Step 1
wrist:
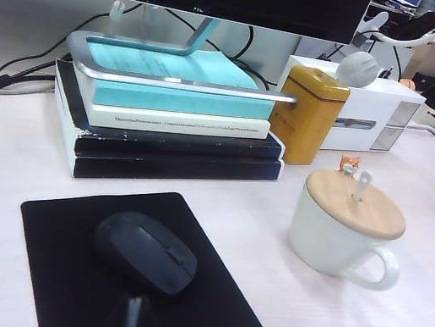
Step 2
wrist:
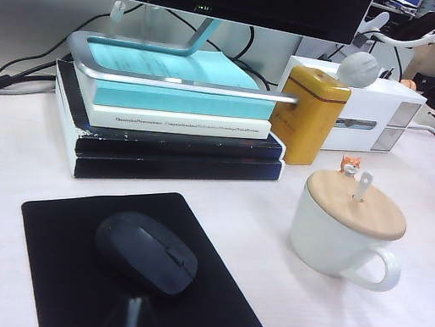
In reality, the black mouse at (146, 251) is 5.4 cm wide.
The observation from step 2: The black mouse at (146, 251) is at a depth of 32.8 cm.
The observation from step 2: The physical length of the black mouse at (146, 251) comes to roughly 9.5 cm.
